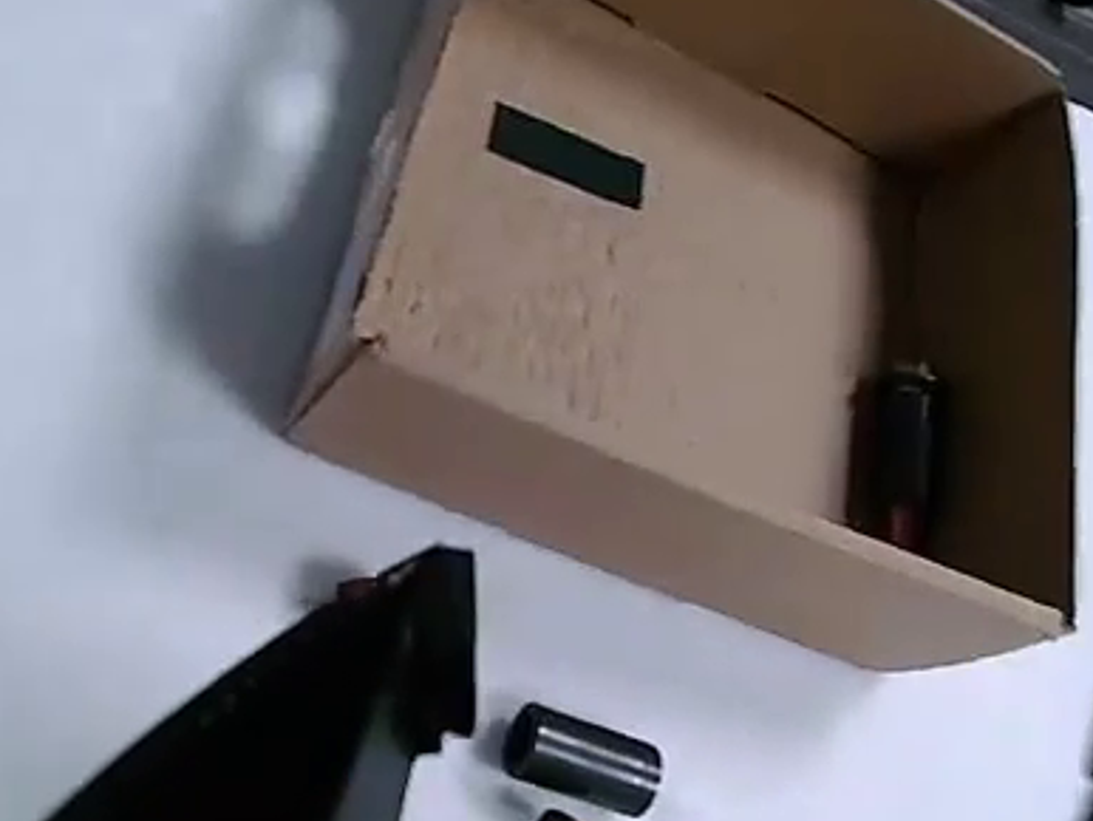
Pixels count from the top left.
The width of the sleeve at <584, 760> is 0.016 m.
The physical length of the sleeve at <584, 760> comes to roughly 0.037 m.
